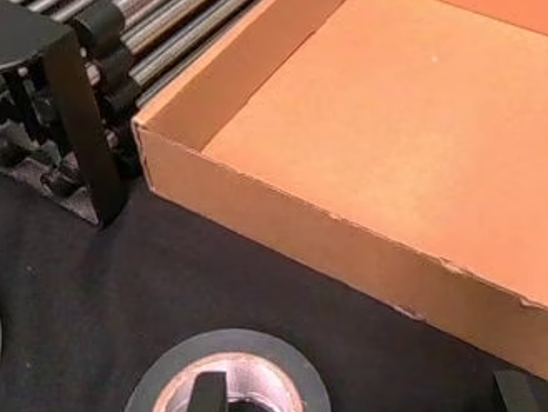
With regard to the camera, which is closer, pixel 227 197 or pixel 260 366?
pixel 260 366

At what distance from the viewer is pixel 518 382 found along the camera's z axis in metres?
0.171

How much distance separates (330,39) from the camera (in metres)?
0.341

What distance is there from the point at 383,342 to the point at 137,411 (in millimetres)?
84

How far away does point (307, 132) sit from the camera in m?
0.296

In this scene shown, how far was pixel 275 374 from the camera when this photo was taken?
0.202 m

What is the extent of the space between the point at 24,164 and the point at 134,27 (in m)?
0.082

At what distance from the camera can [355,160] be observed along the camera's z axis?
283mm

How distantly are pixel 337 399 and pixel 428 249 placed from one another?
0.071 metres

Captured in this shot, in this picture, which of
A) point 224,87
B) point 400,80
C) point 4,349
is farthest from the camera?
point 400,80

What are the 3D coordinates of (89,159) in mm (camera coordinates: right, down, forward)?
(-64, -17, 238)

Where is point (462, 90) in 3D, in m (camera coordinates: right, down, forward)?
(0.092, -0.056, 0.311)

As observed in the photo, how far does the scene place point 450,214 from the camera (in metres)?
0.262

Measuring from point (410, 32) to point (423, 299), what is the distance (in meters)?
0.175

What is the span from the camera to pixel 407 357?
0.732 ft

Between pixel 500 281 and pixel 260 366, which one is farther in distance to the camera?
pixel 500 281

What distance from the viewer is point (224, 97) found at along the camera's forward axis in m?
0.290
